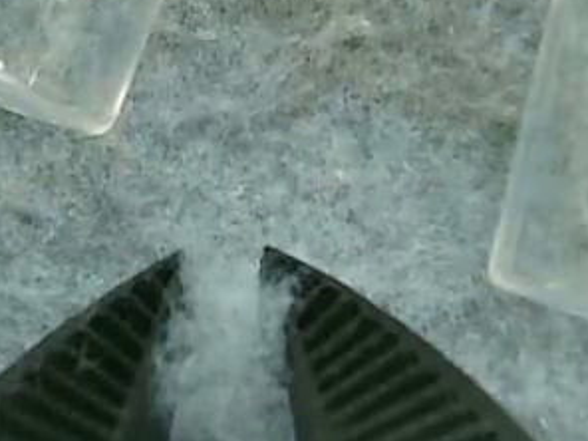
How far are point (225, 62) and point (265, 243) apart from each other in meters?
0.028

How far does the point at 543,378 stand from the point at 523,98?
0.136 feet

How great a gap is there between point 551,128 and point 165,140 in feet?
0.190

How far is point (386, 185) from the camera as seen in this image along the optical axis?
135 mm

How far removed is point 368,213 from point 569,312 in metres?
0.033

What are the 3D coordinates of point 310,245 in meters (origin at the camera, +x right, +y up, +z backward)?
(0.002, -0.004, -0.135)

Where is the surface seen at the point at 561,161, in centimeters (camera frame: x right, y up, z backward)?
(4.0, 0.9, -13.6)

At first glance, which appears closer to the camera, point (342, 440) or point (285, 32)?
point (342, 440)

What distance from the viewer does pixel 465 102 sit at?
0.444 feet

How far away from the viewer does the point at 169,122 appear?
5.24 inches

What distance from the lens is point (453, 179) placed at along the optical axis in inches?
5.33

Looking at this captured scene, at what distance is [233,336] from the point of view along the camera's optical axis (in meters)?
0.134

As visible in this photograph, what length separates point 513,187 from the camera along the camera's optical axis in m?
0.136

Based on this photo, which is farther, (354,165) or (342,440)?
(354,165)

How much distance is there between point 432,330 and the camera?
13.6 cm

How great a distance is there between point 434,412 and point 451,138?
5.0cm

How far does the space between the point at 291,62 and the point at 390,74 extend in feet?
0.049

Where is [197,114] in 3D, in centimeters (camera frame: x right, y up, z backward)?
(-1.4, 1.6, -13.3)

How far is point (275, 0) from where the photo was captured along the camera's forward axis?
134 mm

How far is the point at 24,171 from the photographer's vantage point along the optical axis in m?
0.132
